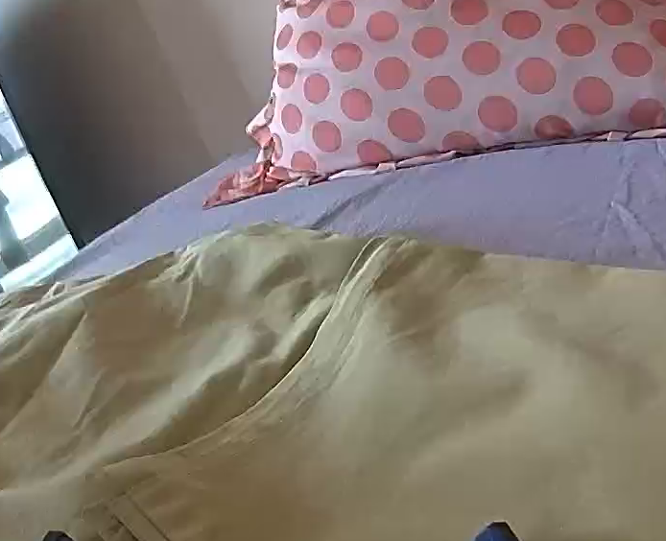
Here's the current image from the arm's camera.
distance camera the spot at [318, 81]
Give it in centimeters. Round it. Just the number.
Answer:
49
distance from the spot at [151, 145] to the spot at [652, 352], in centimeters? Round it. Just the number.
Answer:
89
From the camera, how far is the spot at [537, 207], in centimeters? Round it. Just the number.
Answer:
32
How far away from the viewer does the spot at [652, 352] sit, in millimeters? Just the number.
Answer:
164
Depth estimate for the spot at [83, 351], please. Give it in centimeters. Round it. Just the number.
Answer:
29
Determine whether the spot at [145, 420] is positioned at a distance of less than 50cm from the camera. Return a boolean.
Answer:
true
